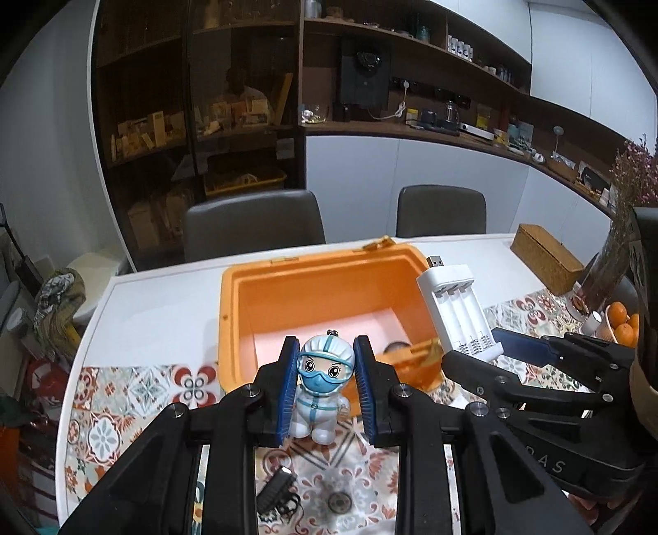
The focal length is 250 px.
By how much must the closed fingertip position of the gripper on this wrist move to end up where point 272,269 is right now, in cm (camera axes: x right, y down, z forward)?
(-7.4, -4.9, 21.5)

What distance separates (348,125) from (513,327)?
3.051 ft

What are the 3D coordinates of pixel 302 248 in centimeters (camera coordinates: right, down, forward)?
(-5.8, -7.8, 63.1)

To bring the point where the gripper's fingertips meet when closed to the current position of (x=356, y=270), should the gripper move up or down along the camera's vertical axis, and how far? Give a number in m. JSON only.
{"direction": "up", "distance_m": 0.049}

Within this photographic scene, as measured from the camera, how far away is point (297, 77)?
72.3 cm

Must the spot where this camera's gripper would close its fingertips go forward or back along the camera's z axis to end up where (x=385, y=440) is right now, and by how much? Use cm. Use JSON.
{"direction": "back", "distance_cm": 6.4}

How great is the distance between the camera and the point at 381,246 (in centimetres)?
38.2

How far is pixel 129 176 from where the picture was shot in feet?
2.779

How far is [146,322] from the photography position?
424mm

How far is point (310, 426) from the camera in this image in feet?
0.390

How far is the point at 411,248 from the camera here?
38.6 centimetres

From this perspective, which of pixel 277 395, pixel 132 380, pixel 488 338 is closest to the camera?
pixel 277 395

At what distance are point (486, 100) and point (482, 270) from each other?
1.630 metres

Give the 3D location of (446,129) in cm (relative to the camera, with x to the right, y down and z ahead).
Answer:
(66.9, -83.7, 111.2)

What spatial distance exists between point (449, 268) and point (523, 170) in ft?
5.833

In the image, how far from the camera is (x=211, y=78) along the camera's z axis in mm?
789

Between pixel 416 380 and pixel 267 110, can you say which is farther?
pixel 267 110

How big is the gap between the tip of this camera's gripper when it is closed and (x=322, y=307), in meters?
0.280

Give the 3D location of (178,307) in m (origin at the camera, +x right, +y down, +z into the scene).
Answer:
(-0.310, 0.057, 0.466)

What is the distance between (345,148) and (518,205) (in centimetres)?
144.3

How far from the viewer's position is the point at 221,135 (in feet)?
2.636

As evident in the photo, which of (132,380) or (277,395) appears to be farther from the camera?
(132,380)

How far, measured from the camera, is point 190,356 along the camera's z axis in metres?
0.380

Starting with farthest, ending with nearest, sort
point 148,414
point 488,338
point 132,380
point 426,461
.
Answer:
point 132,380
point 148,414
point 488,338
point 426,461

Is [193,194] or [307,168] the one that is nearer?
[307,168]

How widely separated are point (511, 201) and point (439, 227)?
1.179 metres

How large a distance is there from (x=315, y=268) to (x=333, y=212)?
71.7 cm
